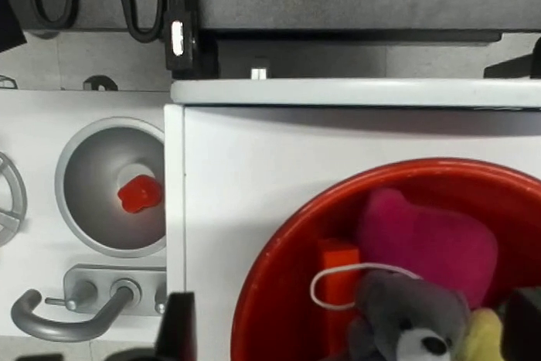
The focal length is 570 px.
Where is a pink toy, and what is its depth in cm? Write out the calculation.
Location: (424, 239)
Edges: (361, 214), (493, 272)
Size in the image = √((493 - 361)² + (272 - 214)²) = 144 px
Actual size ≈ 6.1 cm
Depth = focal length · actual size / size in the image = 570 · 6.1 / 144 = 24.1 cm
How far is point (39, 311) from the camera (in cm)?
66.9
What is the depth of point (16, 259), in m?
0.682
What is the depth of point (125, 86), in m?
1.050
